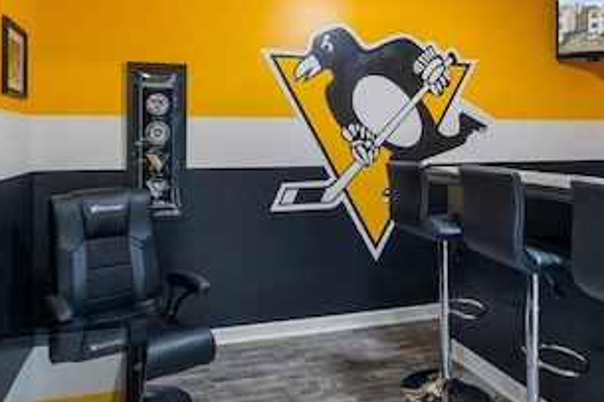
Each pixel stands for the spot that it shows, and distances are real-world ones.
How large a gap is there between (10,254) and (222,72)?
1684mm

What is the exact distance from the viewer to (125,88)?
3.49 metres

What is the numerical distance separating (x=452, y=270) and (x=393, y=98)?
1383 mm

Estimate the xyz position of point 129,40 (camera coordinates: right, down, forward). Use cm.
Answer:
(-114, -109, 345)

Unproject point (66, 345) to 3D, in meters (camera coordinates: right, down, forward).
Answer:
(-0.93, 0.55, 2.25)

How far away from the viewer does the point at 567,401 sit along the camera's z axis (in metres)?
2.49

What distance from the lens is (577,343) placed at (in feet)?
7.80

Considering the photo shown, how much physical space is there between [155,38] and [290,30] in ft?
3.07

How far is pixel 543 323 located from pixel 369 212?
1.66m

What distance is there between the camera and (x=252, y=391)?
3.11m

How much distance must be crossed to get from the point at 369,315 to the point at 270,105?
1743 millimetres

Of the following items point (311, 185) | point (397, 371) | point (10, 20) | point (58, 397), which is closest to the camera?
point (58, 397)

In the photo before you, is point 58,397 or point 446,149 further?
point 446,149

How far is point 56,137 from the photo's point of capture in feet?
11.3

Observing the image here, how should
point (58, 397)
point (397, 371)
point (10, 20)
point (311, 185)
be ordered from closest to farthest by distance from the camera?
point (58, 397)
point (10, 20)
point (397, 371)
point (311, 185)

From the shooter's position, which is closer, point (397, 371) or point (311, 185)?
point (397, 371)

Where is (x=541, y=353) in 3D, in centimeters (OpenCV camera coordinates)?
(116, 72, 256)

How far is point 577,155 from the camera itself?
4517 millimetres

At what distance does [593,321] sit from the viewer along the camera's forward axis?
2279 mm

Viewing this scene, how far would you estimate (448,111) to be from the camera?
4093 millimetres

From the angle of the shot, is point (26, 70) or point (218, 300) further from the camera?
point (218, 300)

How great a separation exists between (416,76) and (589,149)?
1.85 meters

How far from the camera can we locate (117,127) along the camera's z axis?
3517 mm
